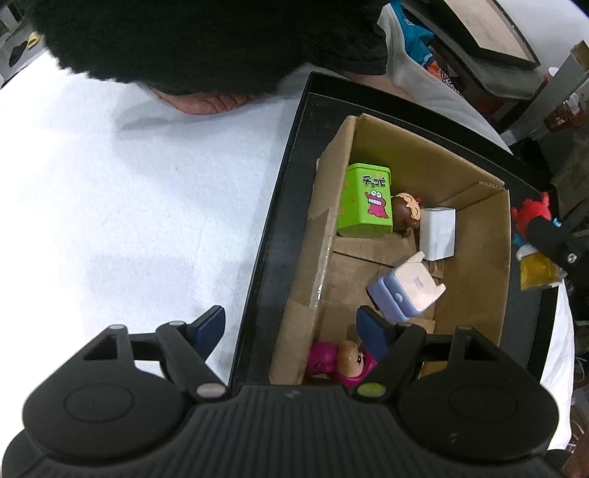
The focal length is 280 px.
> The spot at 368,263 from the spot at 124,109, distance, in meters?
0.332 meters.
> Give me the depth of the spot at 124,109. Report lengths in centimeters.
26.0 centimeters.
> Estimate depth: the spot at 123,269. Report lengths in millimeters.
229 millimeters.
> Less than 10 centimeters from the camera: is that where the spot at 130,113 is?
No.
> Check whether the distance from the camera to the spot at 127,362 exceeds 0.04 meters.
Yes.
